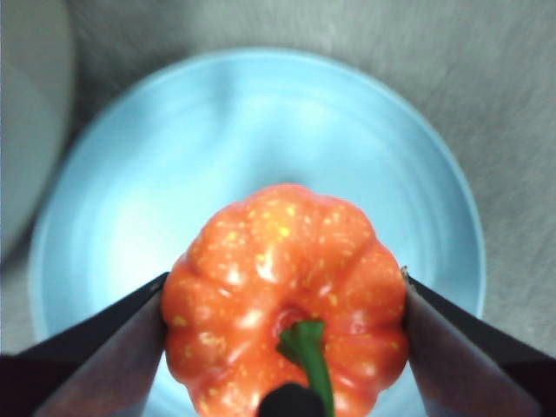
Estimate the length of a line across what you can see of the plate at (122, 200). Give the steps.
Actual span: about 19.0 cm
Opposite edges: (50, 198), (463, 175)
Span in pixels = sqrt((463 - 50)^2 + (198 - 175)^2) = 414 px
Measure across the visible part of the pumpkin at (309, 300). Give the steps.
Actual span: about 6.8 cm
Opposite edges: (162, 300), (404, 300)
Span in pixels = 404 - 162 = 242 px
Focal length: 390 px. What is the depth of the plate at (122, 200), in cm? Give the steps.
Distance = focal length * actual span / span in pixels = 390 * 19.0 / 414 = 17.9 cm
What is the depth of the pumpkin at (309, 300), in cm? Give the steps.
Distance = focal length * actual span / span in pixels = 390 * 6.8 / 242 = 11.0 cm
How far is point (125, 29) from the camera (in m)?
0.209
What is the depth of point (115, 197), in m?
0.196
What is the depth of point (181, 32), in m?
0.211
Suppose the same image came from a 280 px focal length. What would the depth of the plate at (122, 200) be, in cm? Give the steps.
Distance = focal length * actual span / span in pixels = 280 * 19.0 / 414 = 12.9 cm
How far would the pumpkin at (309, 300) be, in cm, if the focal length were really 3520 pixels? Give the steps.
Distance = focal length * actual span / span in pixels = 3520 * 6.8 / 242 = 98.9 cm
